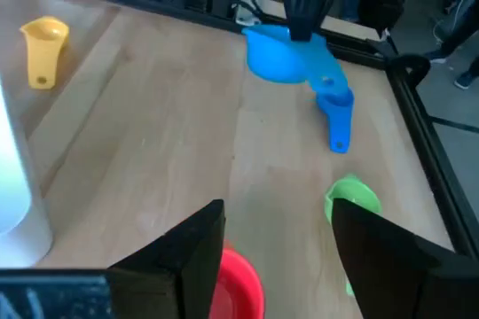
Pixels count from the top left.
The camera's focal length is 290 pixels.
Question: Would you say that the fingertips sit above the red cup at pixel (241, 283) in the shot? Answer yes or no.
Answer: yes

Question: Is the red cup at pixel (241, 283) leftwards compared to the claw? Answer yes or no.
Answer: yes

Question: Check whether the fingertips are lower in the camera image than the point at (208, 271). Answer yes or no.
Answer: no

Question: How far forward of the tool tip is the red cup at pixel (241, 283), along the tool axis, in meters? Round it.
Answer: 0.09 metres

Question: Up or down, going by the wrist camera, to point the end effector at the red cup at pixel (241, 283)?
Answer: down

